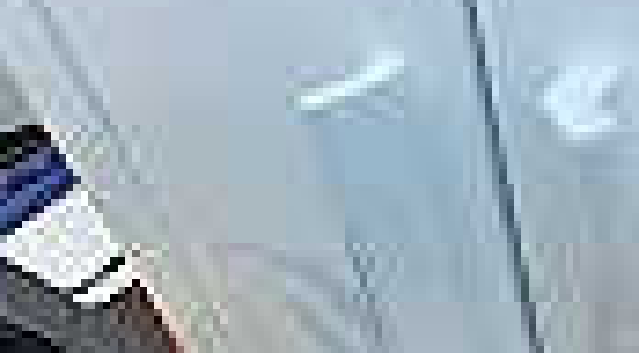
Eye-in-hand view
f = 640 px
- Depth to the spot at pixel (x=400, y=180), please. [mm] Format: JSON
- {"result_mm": 219}
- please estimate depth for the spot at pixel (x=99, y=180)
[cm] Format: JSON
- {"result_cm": 48.2}
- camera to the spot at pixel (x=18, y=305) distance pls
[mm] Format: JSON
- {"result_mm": 1358}
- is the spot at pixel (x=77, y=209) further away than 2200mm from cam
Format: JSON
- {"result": false}
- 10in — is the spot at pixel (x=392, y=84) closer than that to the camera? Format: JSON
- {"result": true}
